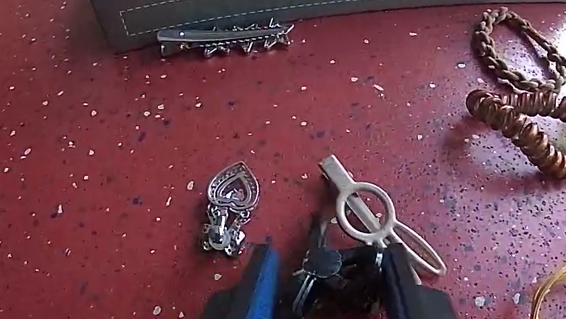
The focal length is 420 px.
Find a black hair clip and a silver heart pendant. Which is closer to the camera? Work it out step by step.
Black hair clip: at (326, 275), depth ≈ 11.2 cm
Silver heart pendant: at (228, 204), depth ≈ 13.4 cm
Comparison: 11.2 < 13.4
Answer: black hair clip
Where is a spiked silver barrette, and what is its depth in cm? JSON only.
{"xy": [225, 39], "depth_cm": 18.1}
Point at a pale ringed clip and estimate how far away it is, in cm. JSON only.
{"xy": [366, 211], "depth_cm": 13.6}
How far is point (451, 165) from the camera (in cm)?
15.6
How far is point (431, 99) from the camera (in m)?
0.17
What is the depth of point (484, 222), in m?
0.14
